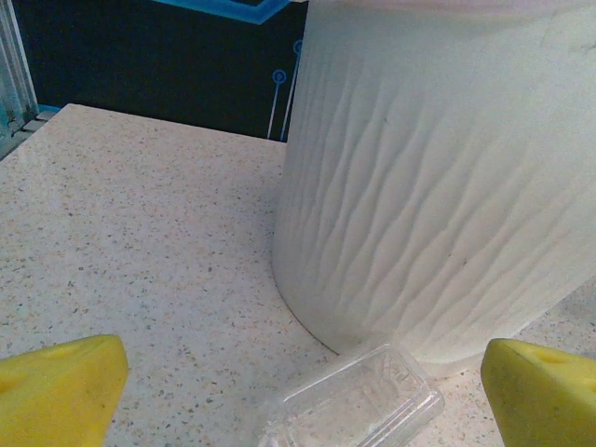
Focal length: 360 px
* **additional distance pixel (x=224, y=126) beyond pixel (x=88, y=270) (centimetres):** 21.2
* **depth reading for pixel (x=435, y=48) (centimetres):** 13.2
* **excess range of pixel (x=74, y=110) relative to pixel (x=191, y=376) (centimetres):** 21.1
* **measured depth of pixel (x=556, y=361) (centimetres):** 7.5
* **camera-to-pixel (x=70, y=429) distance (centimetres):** 7.3
